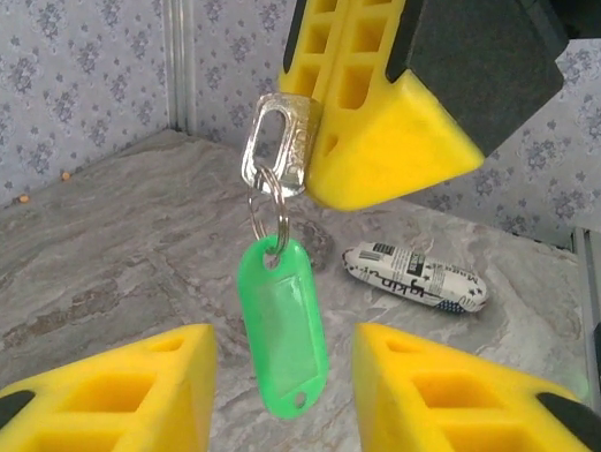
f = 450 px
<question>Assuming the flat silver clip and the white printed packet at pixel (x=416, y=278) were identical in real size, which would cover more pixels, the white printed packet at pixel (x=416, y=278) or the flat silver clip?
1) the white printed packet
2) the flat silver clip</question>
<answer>2</answer>
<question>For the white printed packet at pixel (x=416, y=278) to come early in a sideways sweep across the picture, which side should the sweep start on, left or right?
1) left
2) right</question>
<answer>2</answer>
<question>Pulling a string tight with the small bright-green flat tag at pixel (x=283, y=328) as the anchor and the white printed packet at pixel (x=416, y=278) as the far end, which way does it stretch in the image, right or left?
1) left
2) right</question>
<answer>2</answer>
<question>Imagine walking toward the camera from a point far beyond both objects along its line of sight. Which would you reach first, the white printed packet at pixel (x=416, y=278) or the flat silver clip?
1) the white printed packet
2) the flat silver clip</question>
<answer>1</answer>
